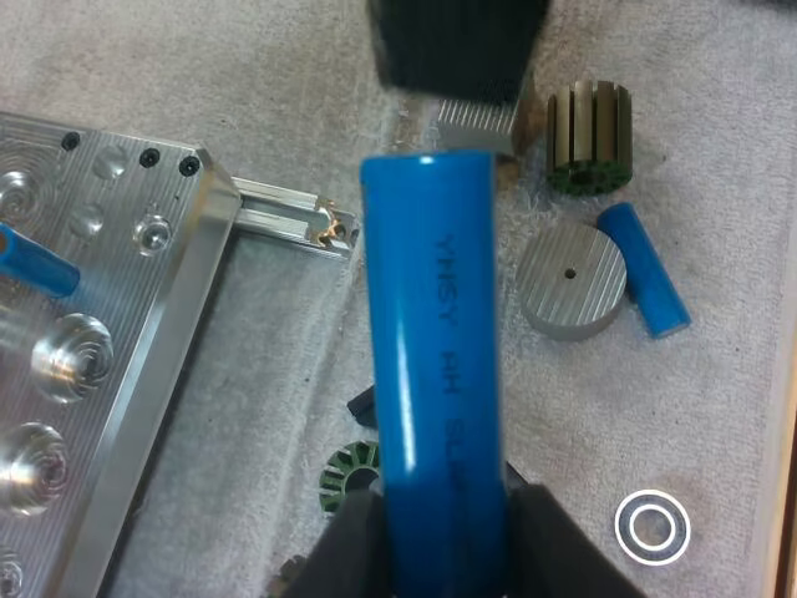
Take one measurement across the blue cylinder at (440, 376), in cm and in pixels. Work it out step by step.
Physical span ≈ 1.4 cm
Opposite edges: (375, 379), (497, 374)
Span in the image = √((497 − 375)² + (379 − 374)²) = 122 px
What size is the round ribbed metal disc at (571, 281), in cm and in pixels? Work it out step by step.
Physical span ≈ 5.2 cm
Opposite edges: (571, 223), (571, 339)
Span in the image = 339 − 223 = 116 px
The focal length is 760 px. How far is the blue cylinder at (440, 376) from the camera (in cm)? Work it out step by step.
Depth = focal length × physical span / span in the image = 760 × 1.4 / 122 = 8.7 cm
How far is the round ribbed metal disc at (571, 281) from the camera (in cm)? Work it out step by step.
Depth = focal length × physical span / span in the image = 760 × 5.2 / 116 = 34.1 cm
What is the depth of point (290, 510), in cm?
35.2
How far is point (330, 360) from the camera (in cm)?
36.8
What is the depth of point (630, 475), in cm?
32.9
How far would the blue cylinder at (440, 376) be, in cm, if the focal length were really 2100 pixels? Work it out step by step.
Depth = focal length × physical span / span in the image = 2100 × 1.4 / 122 = 24.1 cm
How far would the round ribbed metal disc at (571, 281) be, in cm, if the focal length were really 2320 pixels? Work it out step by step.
Depth = focal length × physical span / span in the image = 2320 × 5.2 / 116 = 104.0 cm
